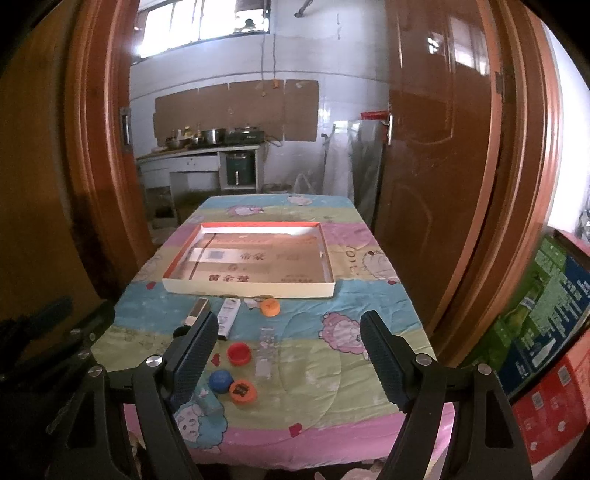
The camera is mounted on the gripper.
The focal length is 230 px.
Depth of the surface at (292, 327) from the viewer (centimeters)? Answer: Roughly 32.0 cm.
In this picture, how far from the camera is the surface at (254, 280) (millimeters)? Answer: Roughly 409 mm.
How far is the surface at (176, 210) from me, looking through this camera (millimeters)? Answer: Roughly 1987 mm.
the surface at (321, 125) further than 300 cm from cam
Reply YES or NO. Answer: NO.
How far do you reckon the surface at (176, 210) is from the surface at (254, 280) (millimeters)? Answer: Roughly 1944 mm.
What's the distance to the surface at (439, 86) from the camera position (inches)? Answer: Roughly 19.2 in.
